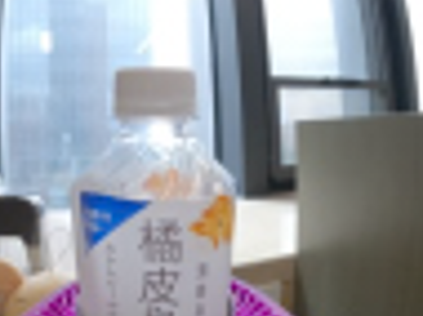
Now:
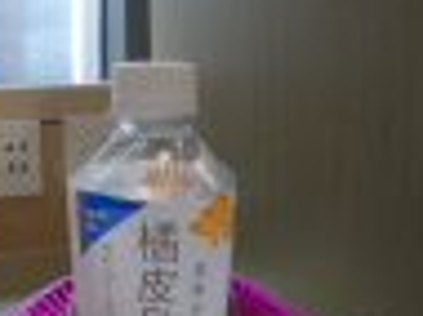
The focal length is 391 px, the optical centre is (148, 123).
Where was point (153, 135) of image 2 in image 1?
moved
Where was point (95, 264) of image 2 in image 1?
moved
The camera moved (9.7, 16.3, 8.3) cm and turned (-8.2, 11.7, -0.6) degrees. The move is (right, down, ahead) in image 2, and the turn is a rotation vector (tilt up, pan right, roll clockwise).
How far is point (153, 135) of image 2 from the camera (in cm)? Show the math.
In image 1: it moved, so can't triangulate
Depth ≈ 13.0 cm
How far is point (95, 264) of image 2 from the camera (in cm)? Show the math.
In image 1: it moved, so can't triangulate
Depth ≈ 12.3 cm
